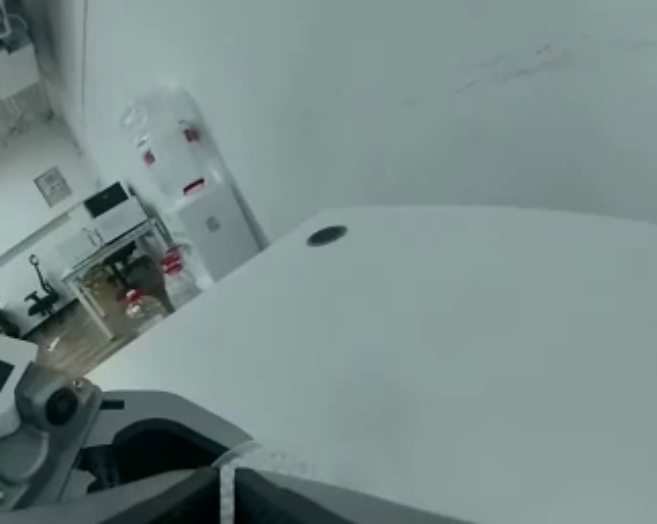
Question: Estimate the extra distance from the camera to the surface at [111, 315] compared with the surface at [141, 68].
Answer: 1.64 m

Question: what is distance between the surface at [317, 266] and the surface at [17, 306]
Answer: 5.28 m

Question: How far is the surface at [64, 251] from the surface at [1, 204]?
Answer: 2.76 m

